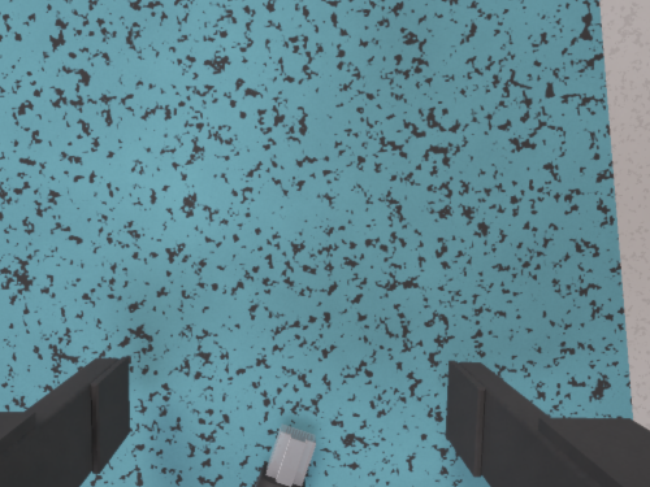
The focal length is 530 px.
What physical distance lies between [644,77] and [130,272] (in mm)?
173

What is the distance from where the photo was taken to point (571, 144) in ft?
0.560

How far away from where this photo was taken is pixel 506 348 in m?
0.173

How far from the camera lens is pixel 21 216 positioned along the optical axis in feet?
0.539

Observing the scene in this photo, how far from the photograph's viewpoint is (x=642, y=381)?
0.175m

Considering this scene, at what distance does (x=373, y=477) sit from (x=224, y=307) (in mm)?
75

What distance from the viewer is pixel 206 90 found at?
0.165 meters

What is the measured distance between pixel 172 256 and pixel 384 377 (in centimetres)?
7.9

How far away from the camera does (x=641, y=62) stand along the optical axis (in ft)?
0.562

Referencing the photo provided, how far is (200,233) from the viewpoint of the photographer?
0.167 m

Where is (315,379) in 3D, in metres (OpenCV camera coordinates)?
(-0.003, 0.045, 0.170)

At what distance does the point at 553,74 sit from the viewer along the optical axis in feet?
0.556

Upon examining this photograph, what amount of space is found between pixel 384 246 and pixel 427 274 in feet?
0.054

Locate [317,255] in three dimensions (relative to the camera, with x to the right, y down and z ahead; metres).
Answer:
(-0.002, 0.004, 0.169)

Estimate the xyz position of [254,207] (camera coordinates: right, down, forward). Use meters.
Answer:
(-0.023, -0.012, 0.167)

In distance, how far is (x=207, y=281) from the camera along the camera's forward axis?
0.550 feet

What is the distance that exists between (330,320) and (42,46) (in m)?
0.125

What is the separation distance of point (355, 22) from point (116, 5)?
74 millimetres
